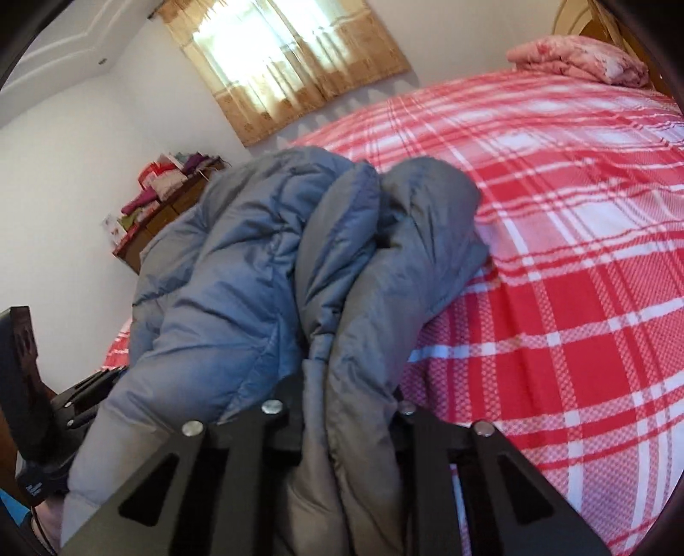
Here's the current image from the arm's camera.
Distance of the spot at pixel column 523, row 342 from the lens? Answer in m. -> 0.097
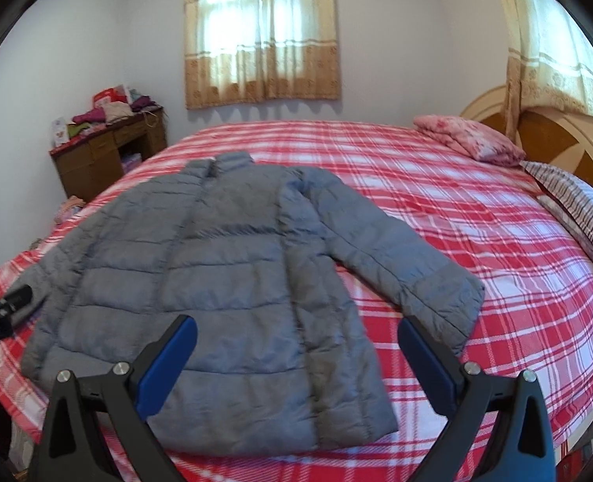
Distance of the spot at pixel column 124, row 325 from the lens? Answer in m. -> 0.214
